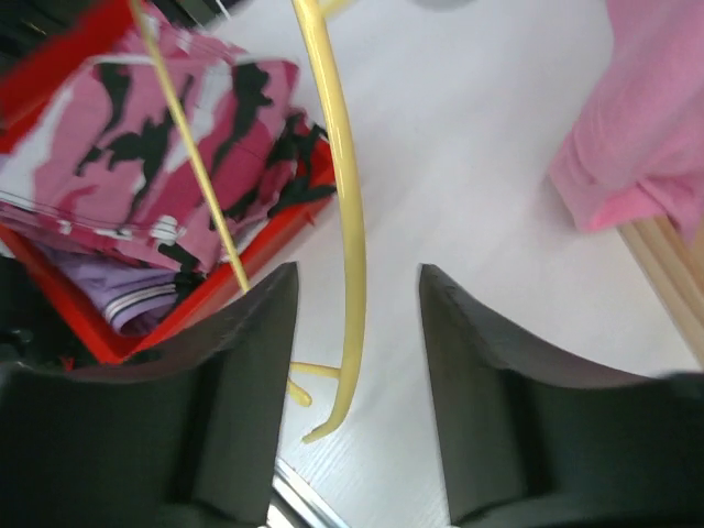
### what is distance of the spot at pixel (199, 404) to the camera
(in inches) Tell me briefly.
The camera is separated from the spot at pixel (199, 404) by 2.7 in.

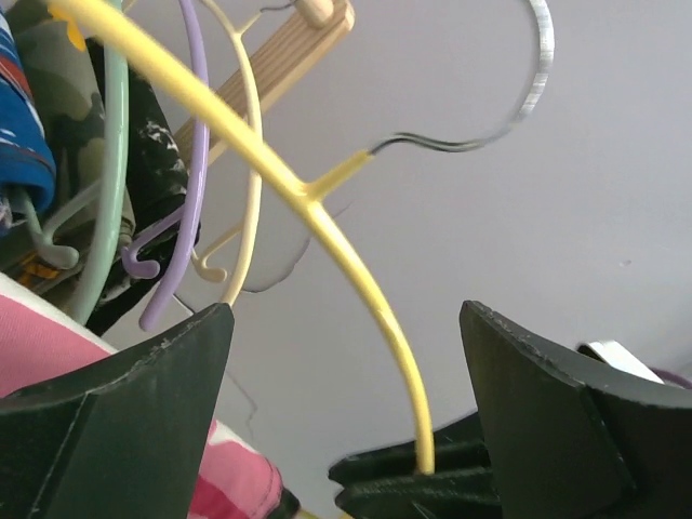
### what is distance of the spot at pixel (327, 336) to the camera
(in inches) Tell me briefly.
The camera is separated from the spot at pixel (327, 336) by 24.0 in.

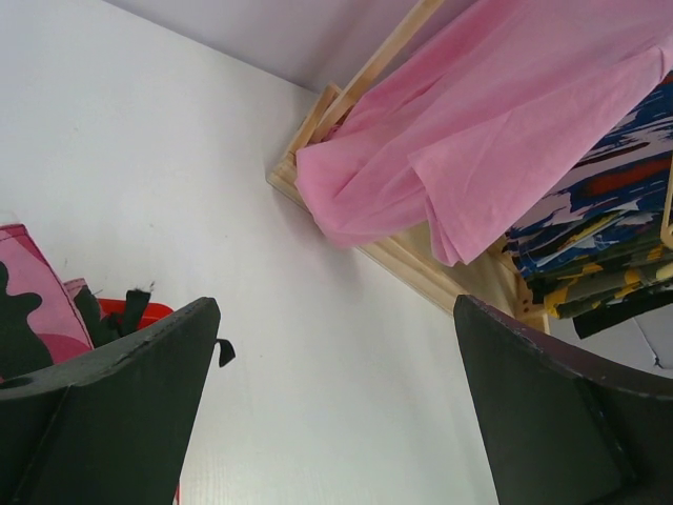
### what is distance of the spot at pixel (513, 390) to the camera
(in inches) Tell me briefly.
The camera is separated from the spot at pixel (513, 390) by 3.9 in.

